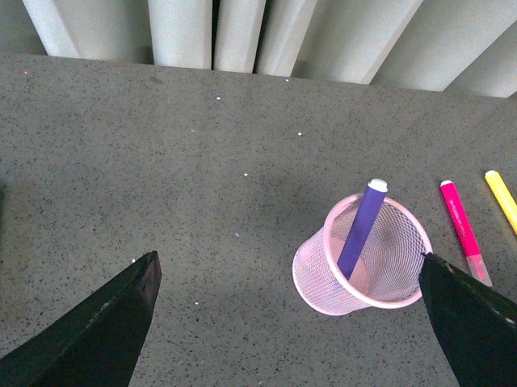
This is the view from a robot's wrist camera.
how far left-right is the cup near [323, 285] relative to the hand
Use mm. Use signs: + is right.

+42

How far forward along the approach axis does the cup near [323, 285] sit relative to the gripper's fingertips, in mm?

105

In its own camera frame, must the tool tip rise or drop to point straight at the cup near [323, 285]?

down

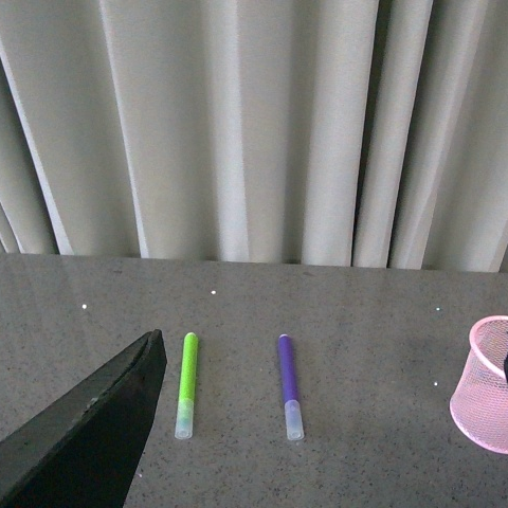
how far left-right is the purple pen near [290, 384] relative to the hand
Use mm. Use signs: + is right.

-11

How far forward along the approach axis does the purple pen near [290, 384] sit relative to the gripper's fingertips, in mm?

238

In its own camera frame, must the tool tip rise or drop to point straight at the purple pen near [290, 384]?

down

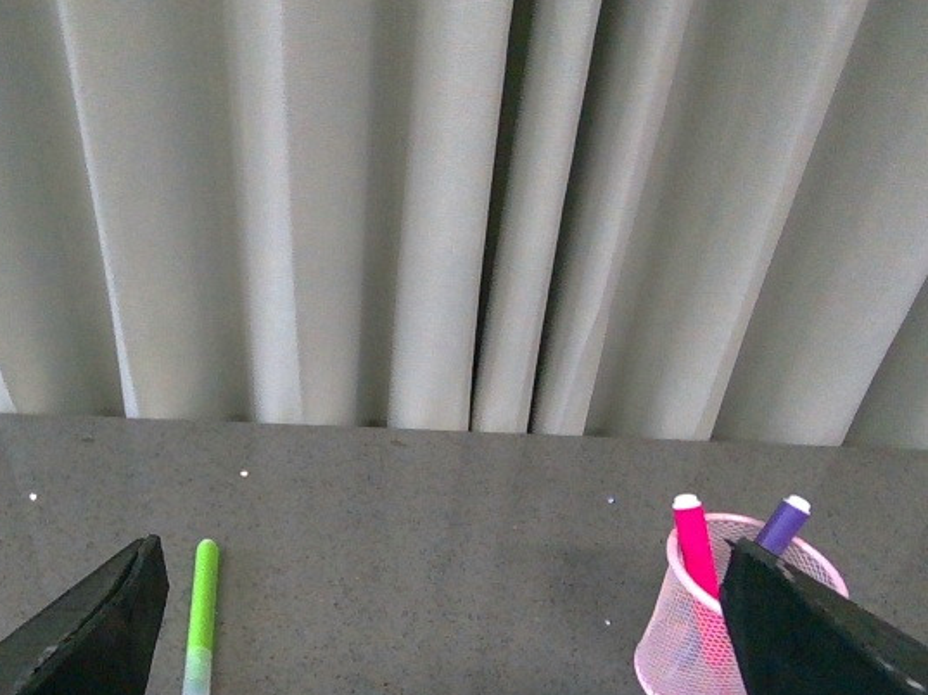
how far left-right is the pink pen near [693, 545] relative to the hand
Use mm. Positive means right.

+158

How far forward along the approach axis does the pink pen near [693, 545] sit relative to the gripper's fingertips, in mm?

200

